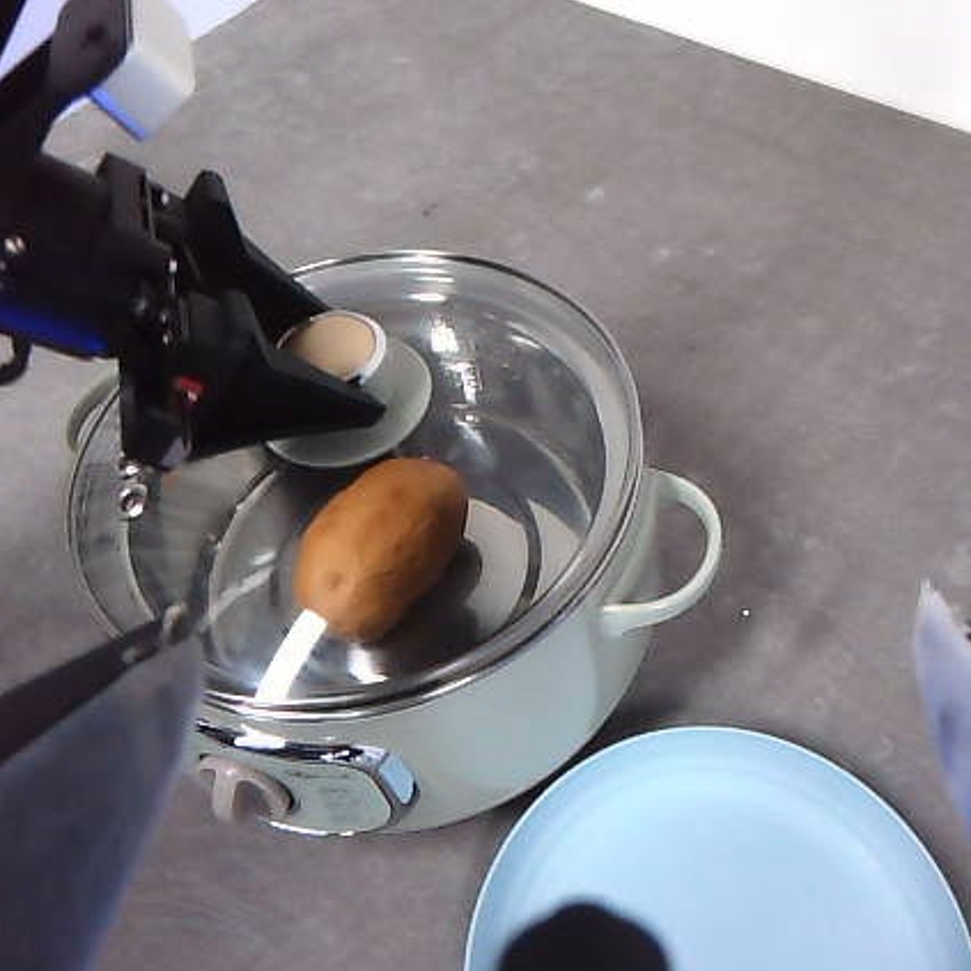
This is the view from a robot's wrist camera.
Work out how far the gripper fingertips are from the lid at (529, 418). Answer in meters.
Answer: 0.379
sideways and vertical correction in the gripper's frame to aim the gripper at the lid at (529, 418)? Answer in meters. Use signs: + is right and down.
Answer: (-0.018, 0.104)
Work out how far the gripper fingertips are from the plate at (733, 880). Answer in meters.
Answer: 0.360
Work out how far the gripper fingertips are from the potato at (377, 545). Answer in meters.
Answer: 0.330
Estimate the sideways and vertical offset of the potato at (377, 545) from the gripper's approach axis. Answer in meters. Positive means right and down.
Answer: (-0.082, 0.135)
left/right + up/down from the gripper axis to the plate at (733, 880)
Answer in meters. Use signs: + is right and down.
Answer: (0.072, 0.267)
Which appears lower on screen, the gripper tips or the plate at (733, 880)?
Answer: the plate at (733, 880)
